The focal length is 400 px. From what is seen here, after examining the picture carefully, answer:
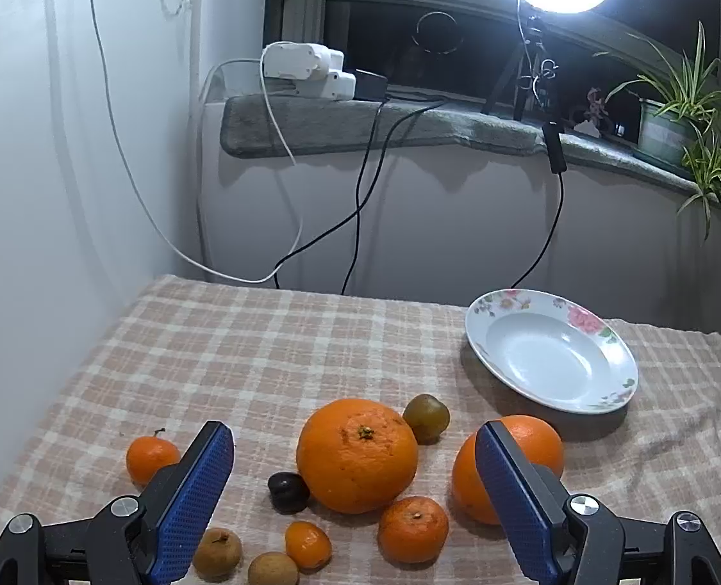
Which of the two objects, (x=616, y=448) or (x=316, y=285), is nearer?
(x=616, y=448)

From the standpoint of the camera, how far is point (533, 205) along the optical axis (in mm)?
516

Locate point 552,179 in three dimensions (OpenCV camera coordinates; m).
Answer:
(0.268, -0.163, 0.493)

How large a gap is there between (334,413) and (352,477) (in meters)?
0.042

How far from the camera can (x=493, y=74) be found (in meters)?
1.082

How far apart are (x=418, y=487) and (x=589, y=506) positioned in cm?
18.6

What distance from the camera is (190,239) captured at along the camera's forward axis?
53.4 centimetres

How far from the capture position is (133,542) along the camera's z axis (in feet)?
0.192

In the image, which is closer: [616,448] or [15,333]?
[15,333]

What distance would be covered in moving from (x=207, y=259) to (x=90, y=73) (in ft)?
1.211

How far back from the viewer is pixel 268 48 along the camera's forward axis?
463 millimetres

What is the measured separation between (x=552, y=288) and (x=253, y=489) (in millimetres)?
539

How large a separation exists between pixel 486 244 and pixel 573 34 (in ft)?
3.244

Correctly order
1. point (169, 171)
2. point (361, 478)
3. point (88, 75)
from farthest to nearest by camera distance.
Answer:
point (169, 171) → point (88, 75) → point (361, 478)

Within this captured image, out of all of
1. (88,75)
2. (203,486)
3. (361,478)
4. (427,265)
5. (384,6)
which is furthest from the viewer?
(384,6)

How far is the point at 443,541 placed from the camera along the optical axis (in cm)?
17.9

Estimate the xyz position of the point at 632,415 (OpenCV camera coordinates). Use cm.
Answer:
(25.7, 11.0, 29.3)

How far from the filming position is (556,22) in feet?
3.002

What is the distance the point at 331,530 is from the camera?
20.1 centimetres

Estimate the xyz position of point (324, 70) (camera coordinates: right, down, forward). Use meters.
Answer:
(-0.044, -0.283, 0.442)

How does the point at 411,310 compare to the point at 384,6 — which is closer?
the point at 411,310

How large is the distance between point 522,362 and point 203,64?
540 millimetres

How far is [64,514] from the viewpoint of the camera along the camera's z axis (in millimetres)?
169
